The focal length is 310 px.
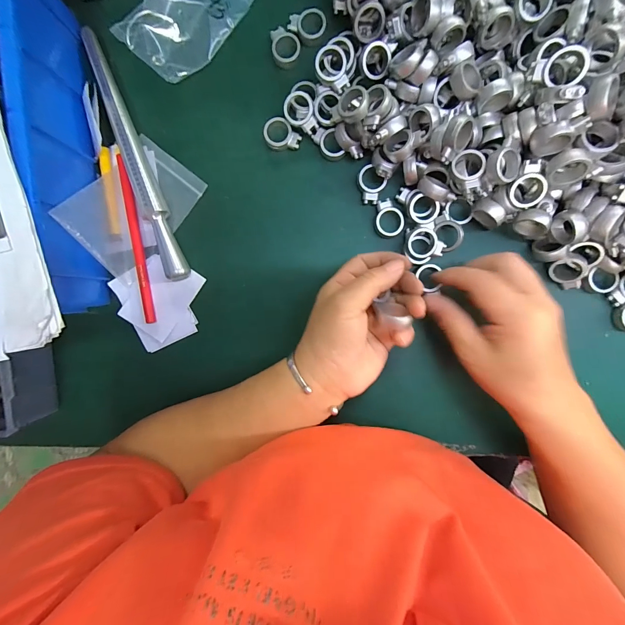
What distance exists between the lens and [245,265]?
11.47 inches

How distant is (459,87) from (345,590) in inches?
13.03

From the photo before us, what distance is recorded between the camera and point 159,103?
290 mm

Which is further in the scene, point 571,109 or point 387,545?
point 571,109

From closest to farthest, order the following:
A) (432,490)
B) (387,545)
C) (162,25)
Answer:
1. (387,545)
2. (432,490)
3. (162,25)

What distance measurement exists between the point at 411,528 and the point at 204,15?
0.428 metres

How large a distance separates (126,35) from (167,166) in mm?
112

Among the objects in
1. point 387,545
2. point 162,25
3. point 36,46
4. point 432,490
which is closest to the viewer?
point 387,545

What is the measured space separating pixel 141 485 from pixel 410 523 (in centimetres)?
16.5

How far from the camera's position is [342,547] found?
0.154 m

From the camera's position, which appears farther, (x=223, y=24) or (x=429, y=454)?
(x=223, y=24)

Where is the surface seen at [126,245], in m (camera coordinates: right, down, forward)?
(-0.178, -0.064, 0.297)

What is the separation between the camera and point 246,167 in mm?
290

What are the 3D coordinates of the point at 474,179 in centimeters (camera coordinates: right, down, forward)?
(13.0, -10.7, 24.8)

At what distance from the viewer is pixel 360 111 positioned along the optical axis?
0.828 feet

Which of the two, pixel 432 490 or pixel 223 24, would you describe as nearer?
pixel 432 490

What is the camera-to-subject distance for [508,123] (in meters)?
0.242

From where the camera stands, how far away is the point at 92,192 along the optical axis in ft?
0.893

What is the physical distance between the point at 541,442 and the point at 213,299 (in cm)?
28.9

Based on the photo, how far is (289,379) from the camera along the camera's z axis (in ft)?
0.740

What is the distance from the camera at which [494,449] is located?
289 mm

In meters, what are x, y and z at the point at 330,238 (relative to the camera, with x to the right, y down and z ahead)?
(0.017, -0.069, 0.291)

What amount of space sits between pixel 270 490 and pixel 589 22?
0.385 meters
